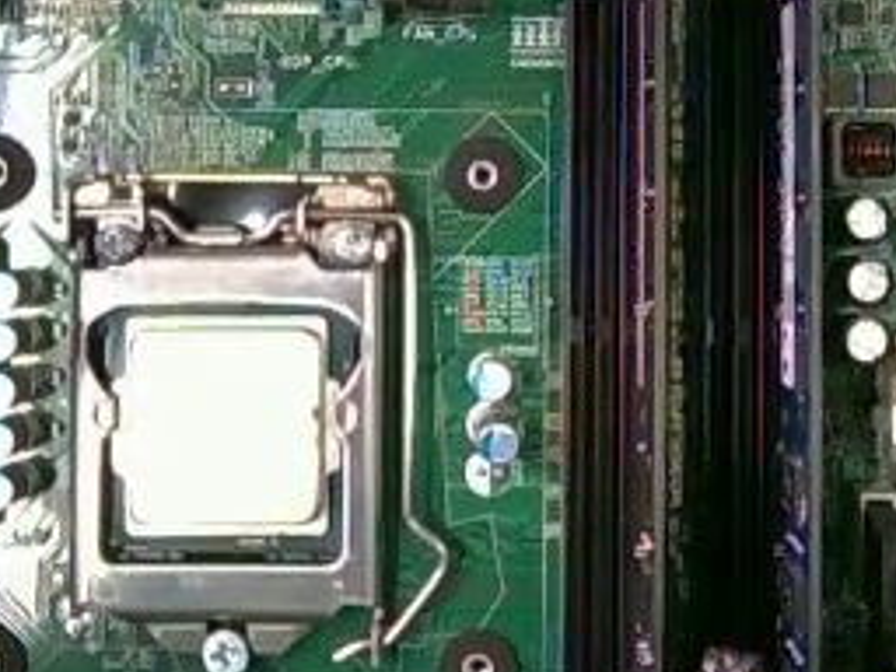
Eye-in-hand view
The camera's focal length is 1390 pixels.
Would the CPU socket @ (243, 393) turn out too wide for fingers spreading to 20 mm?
yes
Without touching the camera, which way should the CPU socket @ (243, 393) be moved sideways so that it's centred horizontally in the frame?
right
